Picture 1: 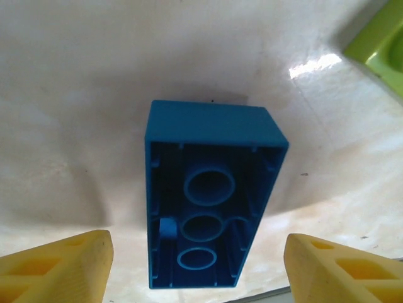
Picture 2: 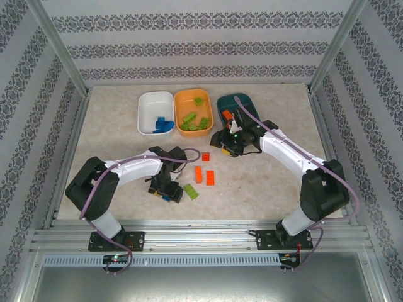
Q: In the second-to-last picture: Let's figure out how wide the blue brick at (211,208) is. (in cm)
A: Approx. 3 centimetres
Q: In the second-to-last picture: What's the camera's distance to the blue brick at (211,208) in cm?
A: Approx. 7 centimetres
